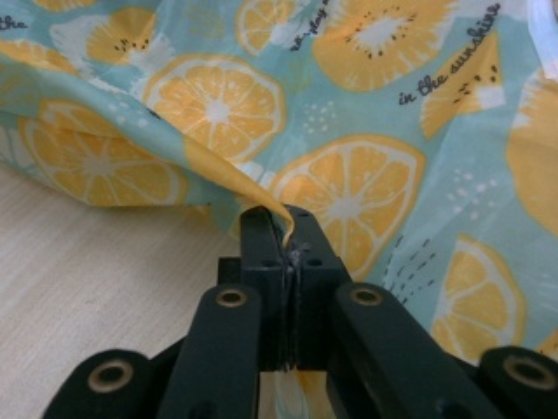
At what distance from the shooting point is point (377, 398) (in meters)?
0.055

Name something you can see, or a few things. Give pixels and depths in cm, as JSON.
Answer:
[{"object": "fabric", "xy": [258, 187], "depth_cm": 10.2}]

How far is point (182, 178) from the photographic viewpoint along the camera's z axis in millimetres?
112

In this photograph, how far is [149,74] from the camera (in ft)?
0.554

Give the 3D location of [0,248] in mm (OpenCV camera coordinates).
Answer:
(-92, 13, 116)

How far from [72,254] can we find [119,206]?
0.072 ft

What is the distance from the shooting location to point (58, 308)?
11.2 cm

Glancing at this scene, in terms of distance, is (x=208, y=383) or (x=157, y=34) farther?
(x=157, y=34)

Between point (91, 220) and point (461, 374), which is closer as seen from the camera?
point (461, 374)

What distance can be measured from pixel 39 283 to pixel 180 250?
0.047 metres

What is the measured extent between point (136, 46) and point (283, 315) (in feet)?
0.490

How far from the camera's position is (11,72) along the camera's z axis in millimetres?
94

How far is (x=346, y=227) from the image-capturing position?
0.138 metres

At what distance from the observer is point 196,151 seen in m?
0.096

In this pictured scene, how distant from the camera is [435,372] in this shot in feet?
0.178

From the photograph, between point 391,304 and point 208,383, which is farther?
point 391,304

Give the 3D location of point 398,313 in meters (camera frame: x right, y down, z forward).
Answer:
(0.021, 0.018, 0.068)
